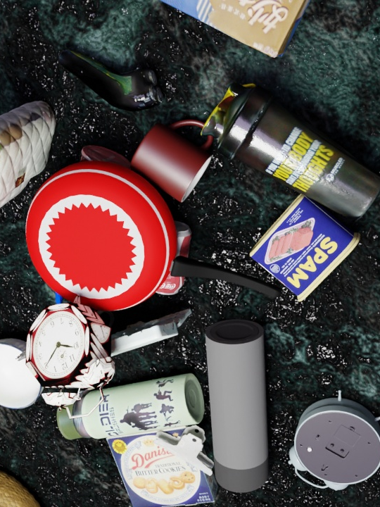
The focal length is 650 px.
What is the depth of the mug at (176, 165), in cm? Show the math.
Edge pixels: (200, 121), (154, 183)
Physical size parallel to the image plane ≈ 10.2 cm
Size in the image = √((200 - 154)² + (183 - 121)²) = 77 px
Distance = focal length × physical size / size in the image = 650 × 10.2 / 77 = 86.1 cm
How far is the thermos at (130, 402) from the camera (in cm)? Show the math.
Edge pixels: (57, 422), (203, 397)
Physical size parallel to the image plane ≈ 23.2 cm
Size in the image = √((203 - 57)² + (422 - 397)²) = 148 px
Distance = focal length × physical size / size in the image = 650 × 23.2 / 148 = 101.9 cm
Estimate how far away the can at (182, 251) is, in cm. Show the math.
Edge pixels: (186, 224), (166, 295)
Physical size parallel to the image plane ≈ 10.4 cm
Size in the image = √((186 - 166)² + (295 - 224)²) = 74 px
Distance = focal length × physical size / size in the image = 650 × 10.4 / 74 = 91.4 cm
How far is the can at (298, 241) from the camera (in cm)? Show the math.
Edge pixels: (331, 216), (275, 277)
Physical size parallel to the image plane ≈ 11.0 cm
Size in the image = √((331 - 275)² + (277 - 216)²) = 83 px
Distance = focal length × physical size / size in the image = 650 × 11.0 / 83 = 86.1 cm
